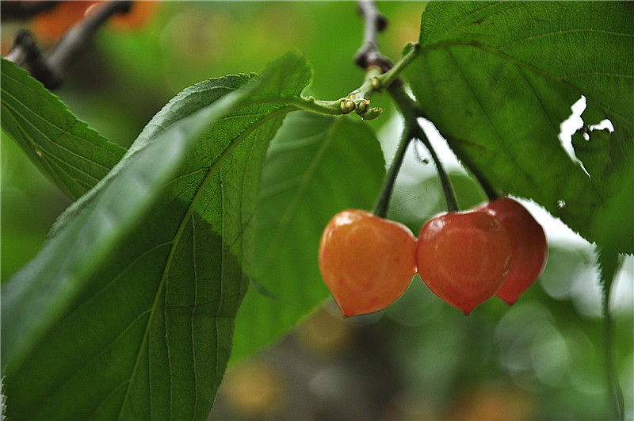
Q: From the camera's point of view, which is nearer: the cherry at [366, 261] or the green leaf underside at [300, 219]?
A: the cherry
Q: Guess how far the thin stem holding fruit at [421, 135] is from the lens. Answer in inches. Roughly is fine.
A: 6 inches
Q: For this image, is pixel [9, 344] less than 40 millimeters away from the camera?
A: no
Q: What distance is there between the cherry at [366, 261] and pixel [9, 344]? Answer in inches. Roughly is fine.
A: 3 inches
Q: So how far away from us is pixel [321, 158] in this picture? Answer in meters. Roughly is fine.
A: 0.22 meters
